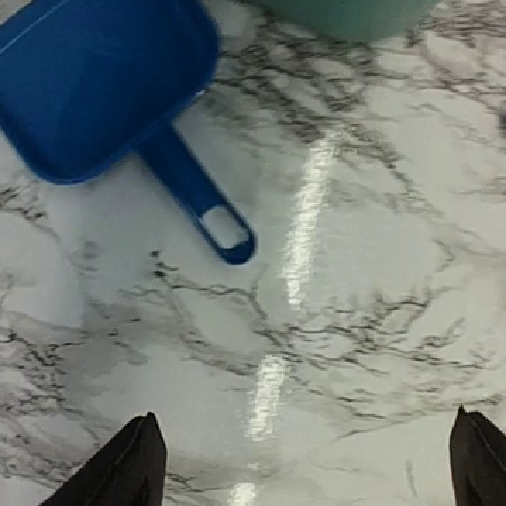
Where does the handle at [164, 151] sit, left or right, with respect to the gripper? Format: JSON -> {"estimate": "left"}
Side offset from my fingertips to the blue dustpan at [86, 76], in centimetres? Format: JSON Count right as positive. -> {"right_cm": -11.5}
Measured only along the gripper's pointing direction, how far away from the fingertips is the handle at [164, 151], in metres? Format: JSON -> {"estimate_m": 0.150}
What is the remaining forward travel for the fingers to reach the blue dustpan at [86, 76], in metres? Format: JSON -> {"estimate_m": 0.169}
